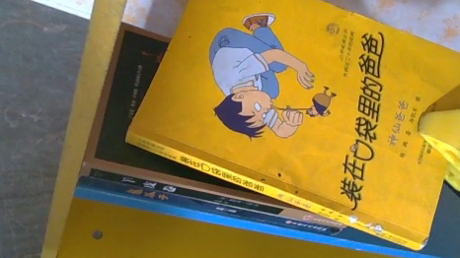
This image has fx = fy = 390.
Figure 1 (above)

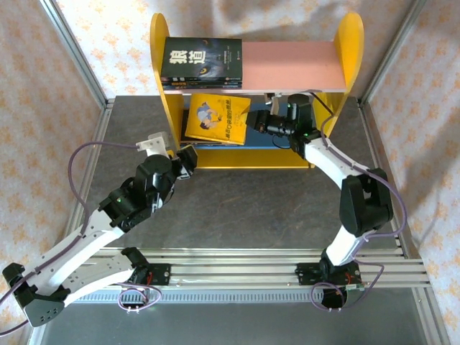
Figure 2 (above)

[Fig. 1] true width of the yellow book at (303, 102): 19.4 cm
